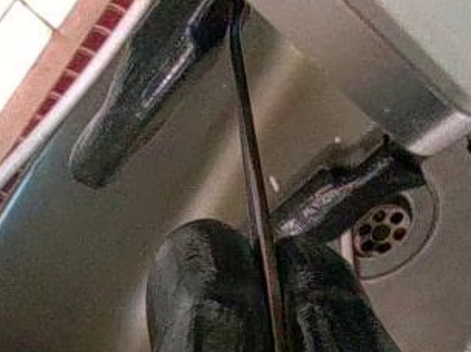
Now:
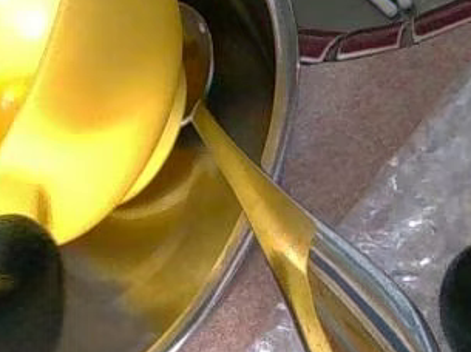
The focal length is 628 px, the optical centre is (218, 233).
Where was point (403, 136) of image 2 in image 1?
out of view
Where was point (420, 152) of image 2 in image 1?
out of view
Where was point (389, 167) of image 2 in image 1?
out of view
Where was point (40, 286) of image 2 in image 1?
on the gripper
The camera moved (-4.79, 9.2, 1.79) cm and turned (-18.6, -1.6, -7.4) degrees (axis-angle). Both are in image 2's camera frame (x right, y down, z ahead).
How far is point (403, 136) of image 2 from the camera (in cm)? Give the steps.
In image 1: out of view, so can't triangulate
Estimated depth ≈ 15.3 cm
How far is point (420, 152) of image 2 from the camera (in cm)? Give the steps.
In image 1: out of view, so can't triangulate
Estimated depth ≈ 12.8 cm
